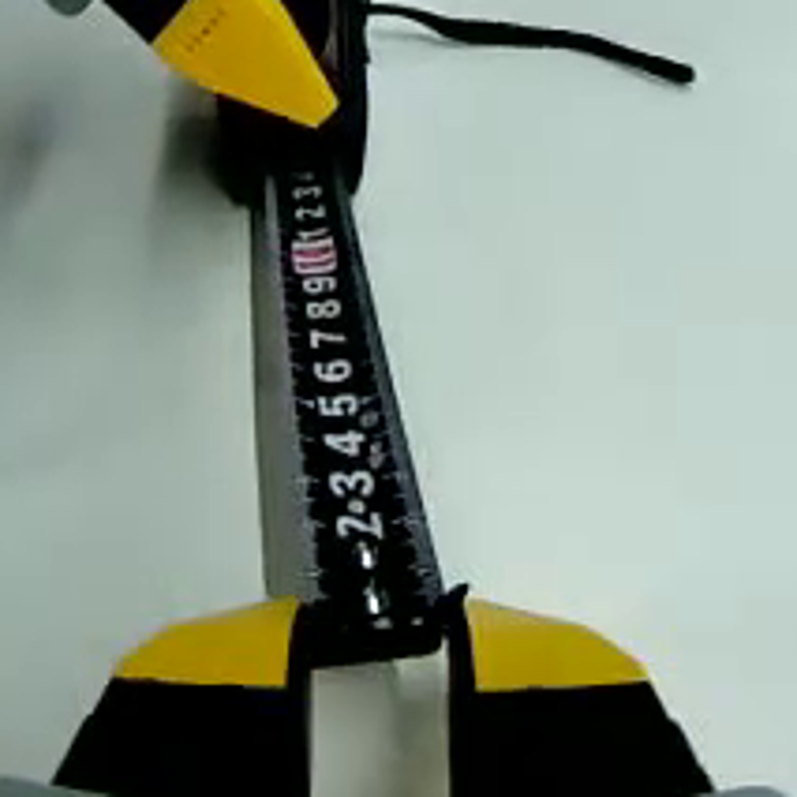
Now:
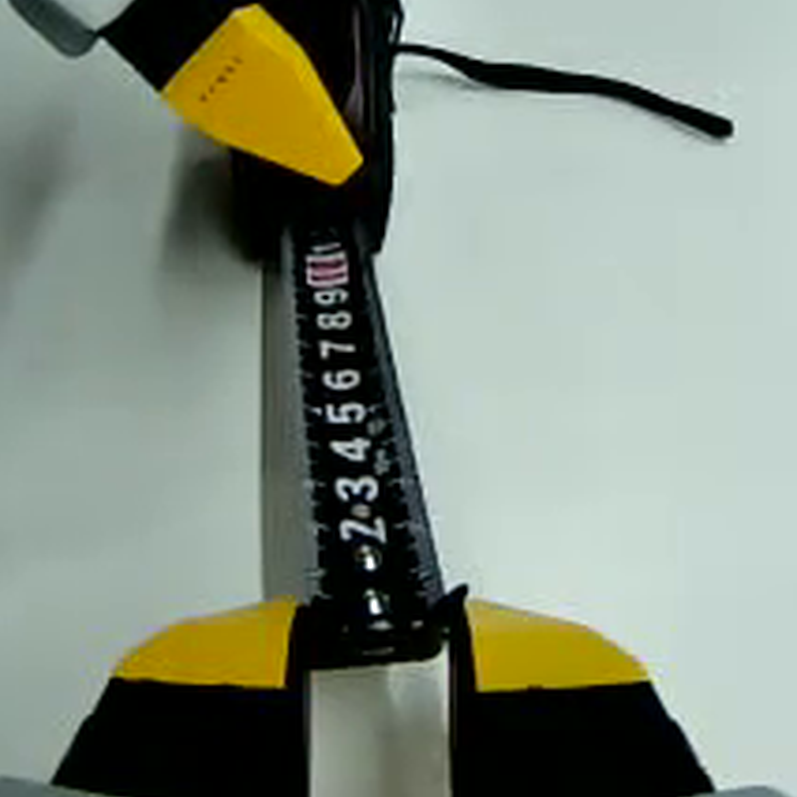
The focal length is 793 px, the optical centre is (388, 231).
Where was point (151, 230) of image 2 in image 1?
[141, 180]
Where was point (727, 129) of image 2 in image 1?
[690, 76]
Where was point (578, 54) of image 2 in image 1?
[548, 12]
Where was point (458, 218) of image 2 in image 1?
[436, 165]
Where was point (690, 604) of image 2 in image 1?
[670, 513]
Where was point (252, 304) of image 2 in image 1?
[240, 245]
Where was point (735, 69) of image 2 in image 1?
[704, 28]
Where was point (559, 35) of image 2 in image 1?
out of view
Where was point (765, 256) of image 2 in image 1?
[734, 196]
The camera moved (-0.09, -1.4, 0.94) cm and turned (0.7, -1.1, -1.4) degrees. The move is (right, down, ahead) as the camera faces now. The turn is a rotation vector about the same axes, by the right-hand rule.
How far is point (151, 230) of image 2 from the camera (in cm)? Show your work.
In image 1: (141, 180)
Lens distortion: too large to triangulate
Depth ≈ 23.8 cm
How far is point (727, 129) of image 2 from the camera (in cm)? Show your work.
In image 1: (690, 76)
Lens distortion: too large to triangulate
Depth ≈ 28.6 cm
